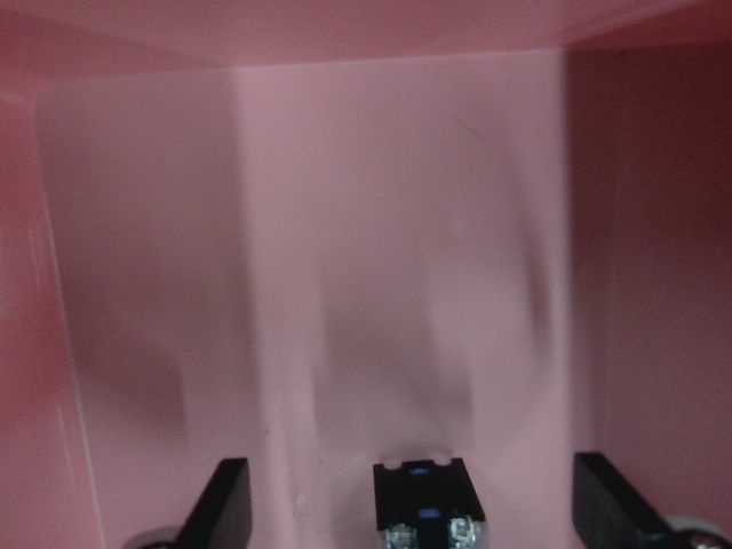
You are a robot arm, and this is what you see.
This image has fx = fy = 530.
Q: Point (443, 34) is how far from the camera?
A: About 5.8 in.
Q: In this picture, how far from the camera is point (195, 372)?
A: About 6.6 in.
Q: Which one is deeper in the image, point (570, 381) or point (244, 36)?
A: Point (570, 381).
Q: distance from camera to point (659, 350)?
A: About 6.7 in.
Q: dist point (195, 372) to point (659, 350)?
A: About 5.8 in.
